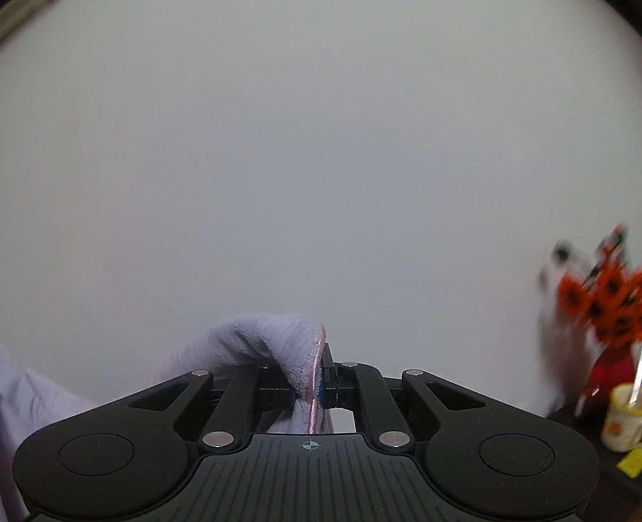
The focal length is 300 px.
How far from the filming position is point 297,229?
369 mm

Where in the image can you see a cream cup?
(624,418)

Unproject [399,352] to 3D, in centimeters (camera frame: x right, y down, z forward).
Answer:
(10.8, 8.8, 37.8)

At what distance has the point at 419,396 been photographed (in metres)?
0.078

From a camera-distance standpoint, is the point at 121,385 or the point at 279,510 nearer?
the point at 279,510

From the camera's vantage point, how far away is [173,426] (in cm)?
6.0

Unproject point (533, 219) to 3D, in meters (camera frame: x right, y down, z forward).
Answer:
(0.324, -0.096, 0.365)

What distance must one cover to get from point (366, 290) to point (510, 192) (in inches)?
10.23

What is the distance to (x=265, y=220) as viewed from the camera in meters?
0.369

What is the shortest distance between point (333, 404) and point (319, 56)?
16.93 inches

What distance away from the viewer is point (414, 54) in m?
0.342

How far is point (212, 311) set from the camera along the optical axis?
1.255 ft

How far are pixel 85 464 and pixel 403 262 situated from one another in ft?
1.206

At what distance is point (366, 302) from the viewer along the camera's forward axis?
374mm

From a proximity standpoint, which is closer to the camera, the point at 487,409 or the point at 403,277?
the point at 487,409

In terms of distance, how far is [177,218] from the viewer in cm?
37.2

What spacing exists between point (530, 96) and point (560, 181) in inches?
6.16
